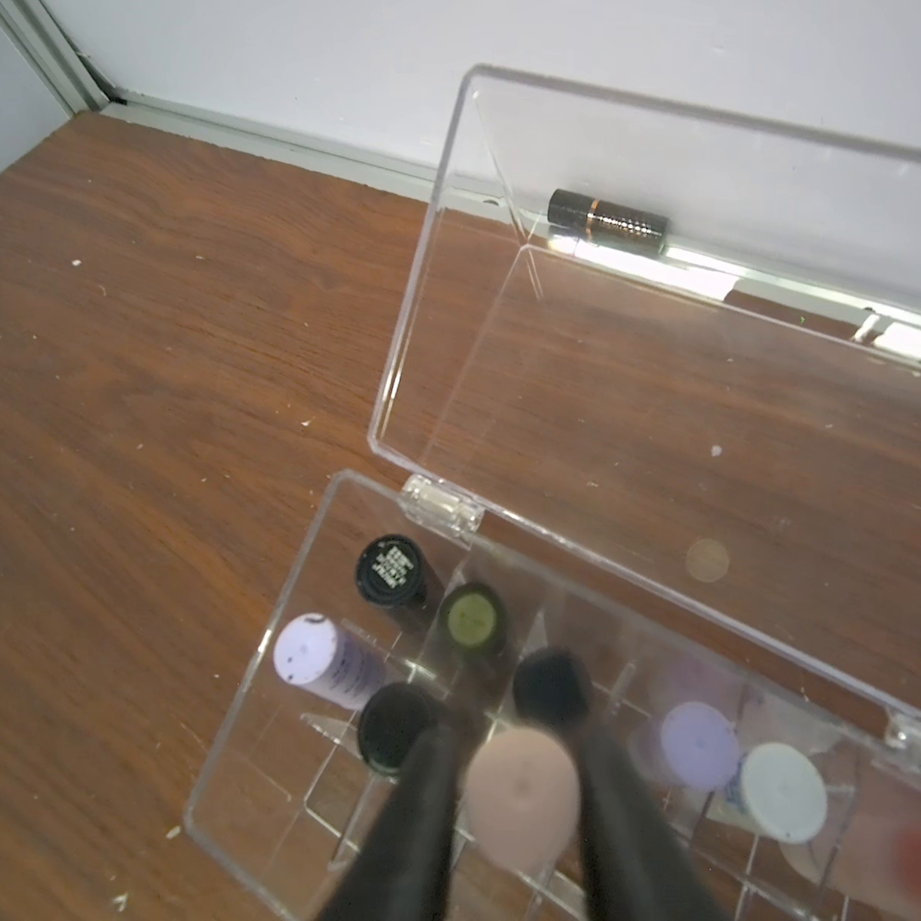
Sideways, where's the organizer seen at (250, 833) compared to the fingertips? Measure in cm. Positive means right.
-9.2
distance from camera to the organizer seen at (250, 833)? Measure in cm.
19.2
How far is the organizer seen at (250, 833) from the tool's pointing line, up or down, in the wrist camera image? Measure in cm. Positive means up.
-11.4
